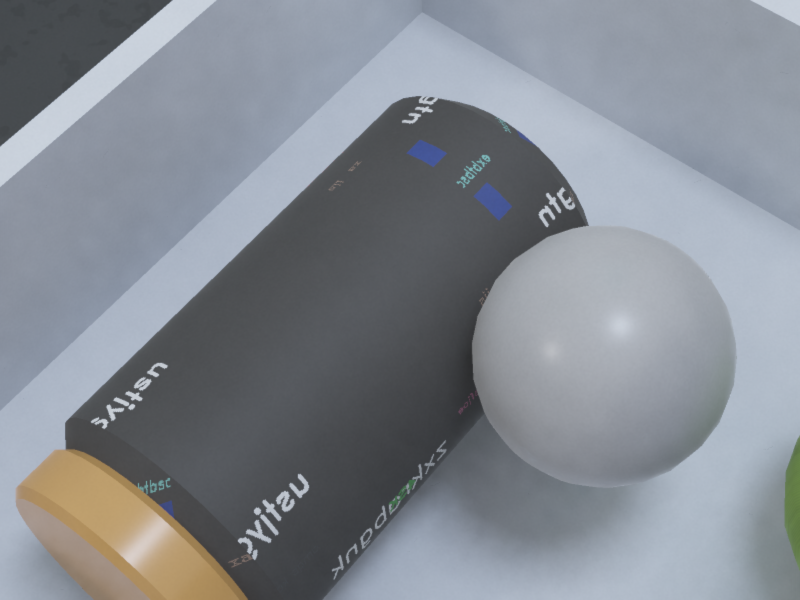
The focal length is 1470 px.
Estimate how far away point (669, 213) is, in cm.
41.6
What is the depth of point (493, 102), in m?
0.44
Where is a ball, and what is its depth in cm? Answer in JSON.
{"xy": [604, 356], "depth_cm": 29.2}
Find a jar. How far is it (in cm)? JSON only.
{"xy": [303, 374], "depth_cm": 31.4}
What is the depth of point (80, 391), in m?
0.39
